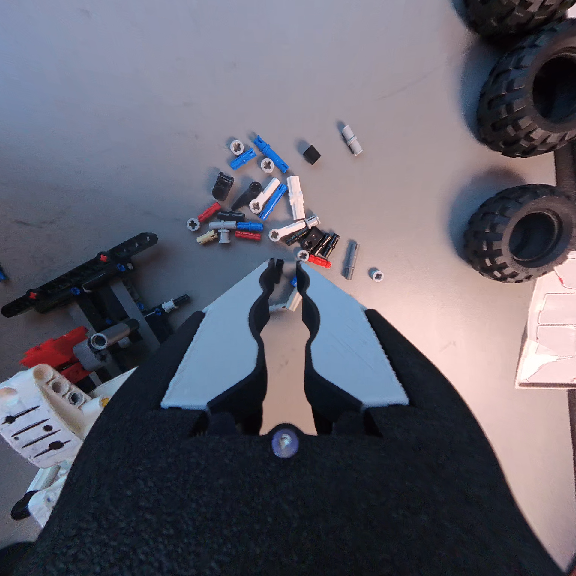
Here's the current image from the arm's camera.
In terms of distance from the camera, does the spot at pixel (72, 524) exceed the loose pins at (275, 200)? no
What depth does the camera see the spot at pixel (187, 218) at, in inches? 5.9 in
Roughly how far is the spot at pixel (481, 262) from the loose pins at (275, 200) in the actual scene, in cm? 12.9 cm
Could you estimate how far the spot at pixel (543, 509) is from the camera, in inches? 8.9 in
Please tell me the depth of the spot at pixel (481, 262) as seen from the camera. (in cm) 14.5 cm
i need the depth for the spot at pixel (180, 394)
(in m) 0.065 m
